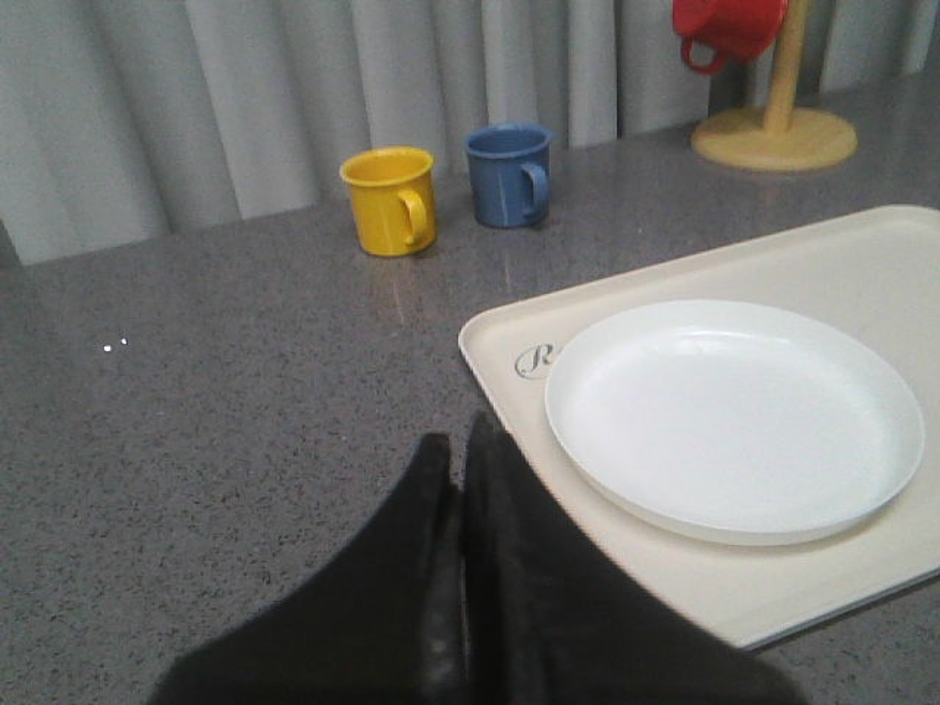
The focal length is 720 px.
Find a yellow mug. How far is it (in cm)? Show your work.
Pixel: (387, 179)
Edges: (386, 147), (390, 256)
Apparent span = √((390 − 386)² + (256 − 147)²) = 109 px
Physical span ≈ 9.5 cm
Distance from the camera = focal length × physical span ÷ apparent span = 720 × 9.5 ÷ 109 = 62.8 cm
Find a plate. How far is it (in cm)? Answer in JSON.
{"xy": [736, 422], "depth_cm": 38.5}
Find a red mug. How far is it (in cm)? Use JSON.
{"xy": [739, 28], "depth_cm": 61.4}
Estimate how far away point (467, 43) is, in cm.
70.2
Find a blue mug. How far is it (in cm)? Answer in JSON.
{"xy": [507, 154], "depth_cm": 58.8}
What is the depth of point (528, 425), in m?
0.403
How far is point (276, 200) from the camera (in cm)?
70.5
